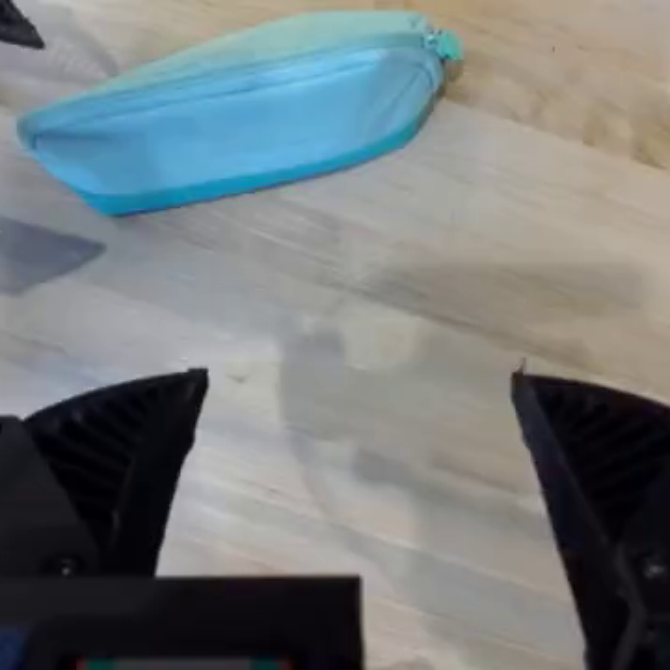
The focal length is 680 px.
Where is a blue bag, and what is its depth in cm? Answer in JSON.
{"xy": [300, 95], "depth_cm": 34.8}
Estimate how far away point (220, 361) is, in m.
0.443
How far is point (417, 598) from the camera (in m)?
0.447
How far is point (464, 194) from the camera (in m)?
0.436
